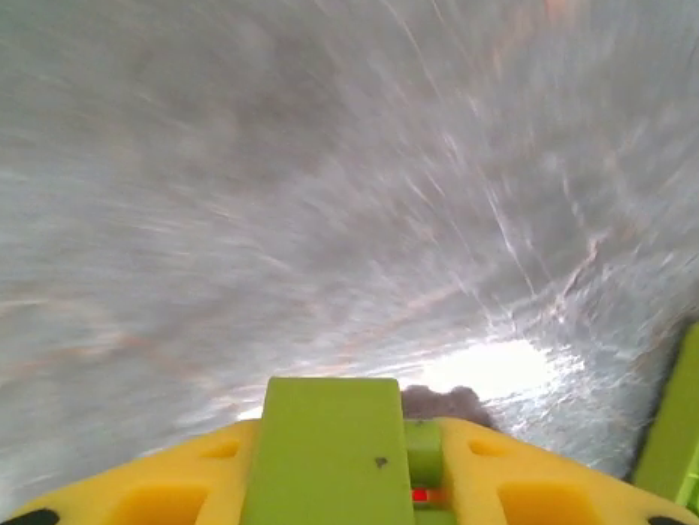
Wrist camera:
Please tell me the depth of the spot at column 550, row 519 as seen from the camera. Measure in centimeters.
around 7.4 centimetres
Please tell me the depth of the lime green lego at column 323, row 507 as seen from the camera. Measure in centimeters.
around 7.1 centimetres
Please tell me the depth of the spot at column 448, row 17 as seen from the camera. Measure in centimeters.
around 15.0 centimetres
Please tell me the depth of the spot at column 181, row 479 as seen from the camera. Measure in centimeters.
around 7.2 centimetres
